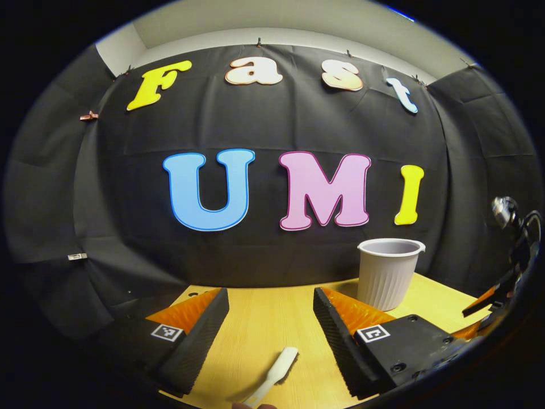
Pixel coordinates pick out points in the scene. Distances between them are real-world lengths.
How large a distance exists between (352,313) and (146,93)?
3.180ft

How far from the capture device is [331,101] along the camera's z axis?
22.52 inches

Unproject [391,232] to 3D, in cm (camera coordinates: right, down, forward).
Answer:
(50.0, 13.0, 63.7)

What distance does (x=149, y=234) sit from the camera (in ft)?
1.828

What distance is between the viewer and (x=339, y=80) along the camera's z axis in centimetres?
57.0

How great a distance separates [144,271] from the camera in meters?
0.550

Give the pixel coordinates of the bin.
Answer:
(388, 272)

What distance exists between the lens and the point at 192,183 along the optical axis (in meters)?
0.557

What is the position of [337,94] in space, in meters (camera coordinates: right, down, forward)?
(0.265, -0.507, 0.573)

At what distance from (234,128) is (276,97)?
0.695 ft

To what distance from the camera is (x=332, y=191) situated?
604 millimetres

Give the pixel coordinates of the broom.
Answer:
(277, 369)

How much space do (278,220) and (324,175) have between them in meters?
0.235

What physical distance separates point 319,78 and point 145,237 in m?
1.002

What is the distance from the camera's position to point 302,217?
606 millimetres

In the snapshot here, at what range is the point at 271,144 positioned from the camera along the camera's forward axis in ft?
1.872
